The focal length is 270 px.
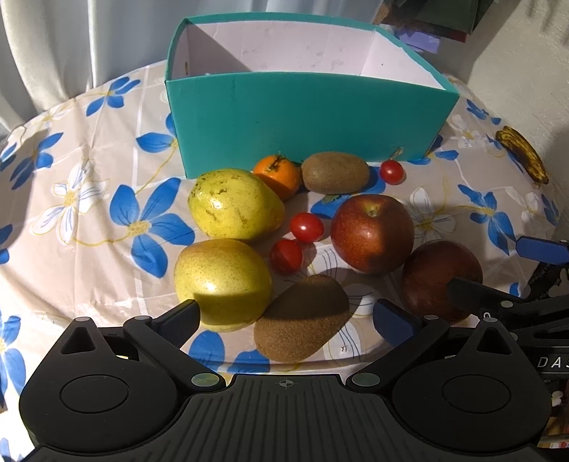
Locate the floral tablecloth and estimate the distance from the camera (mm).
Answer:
[103, 250], 201 mm

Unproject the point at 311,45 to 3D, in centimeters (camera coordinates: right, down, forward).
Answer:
(3.9, -27.4, 33.5)

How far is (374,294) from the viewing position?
210mm

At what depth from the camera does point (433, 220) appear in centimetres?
25.9

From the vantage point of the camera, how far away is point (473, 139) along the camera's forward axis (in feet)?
1.195

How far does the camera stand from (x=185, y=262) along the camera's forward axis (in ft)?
0.523

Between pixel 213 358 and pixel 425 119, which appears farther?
pixel 425 119

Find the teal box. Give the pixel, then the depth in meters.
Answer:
[310,123], 0.221 meters

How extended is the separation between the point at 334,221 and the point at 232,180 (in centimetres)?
8.4

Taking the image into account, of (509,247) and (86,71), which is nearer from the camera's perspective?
(509,247)

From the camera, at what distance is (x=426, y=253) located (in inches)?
7.22

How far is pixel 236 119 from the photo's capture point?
7.93 inches

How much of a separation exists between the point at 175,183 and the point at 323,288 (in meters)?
0.170

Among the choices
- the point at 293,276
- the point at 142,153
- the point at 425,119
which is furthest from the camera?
the point at 142,153

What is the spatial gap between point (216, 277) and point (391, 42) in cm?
37.8

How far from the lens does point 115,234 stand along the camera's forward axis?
21.1cm

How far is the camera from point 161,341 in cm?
7.7

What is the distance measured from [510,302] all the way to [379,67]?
37.9 centimetres

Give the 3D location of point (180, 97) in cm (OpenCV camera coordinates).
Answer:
(-7.6, -9.8, 17.1)

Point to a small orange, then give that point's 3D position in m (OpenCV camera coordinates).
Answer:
(279, 175), at (-0.004, -0.046, 0.222)
